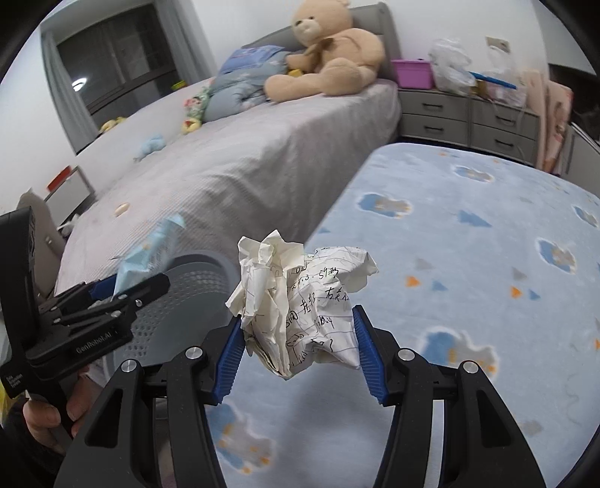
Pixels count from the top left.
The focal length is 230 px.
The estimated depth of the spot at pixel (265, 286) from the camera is 10 cm.
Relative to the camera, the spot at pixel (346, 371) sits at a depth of 18 cm.
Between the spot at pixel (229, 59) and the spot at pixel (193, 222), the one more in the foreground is the spot at pixel (193, 222).
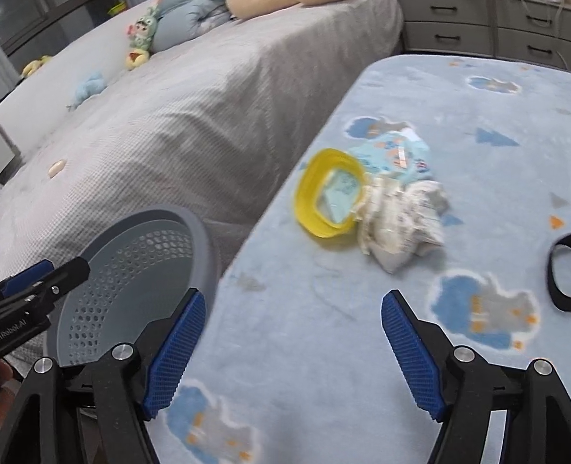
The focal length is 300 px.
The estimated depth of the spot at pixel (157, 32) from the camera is 131 cm.
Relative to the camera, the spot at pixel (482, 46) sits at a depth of 96 cm.
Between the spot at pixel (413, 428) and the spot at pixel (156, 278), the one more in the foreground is the spot at pixel (413, 428).
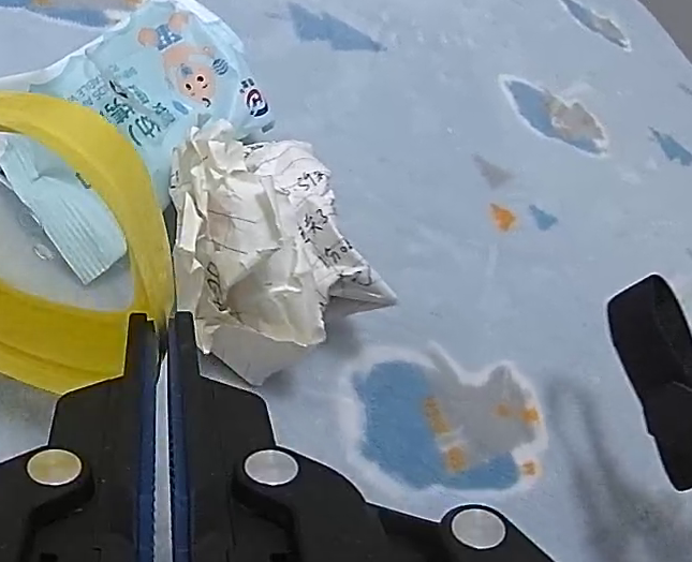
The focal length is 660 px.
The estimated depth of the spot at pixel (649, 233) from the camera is 36 cm.
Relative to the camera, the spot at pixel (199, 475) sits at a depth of 8 cm.
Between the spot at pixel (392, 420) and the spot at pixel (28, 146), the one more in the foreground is the spot at pixel (28, 146).
